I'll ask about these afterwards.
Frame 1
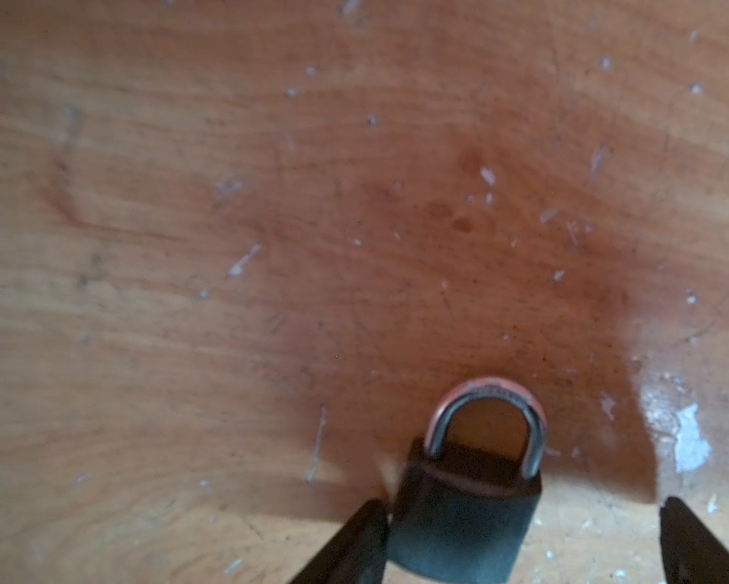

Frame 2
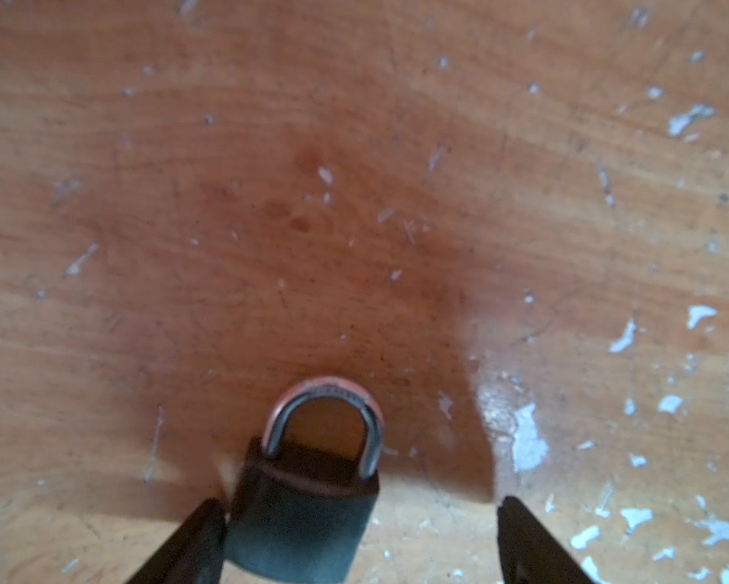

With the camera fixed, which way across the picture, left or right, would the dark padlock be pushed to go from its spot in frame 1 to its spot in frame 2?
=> Left
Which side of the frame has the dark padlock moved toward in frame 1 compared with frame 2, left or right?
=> Right
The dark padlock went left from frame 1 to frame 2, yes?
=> Yes
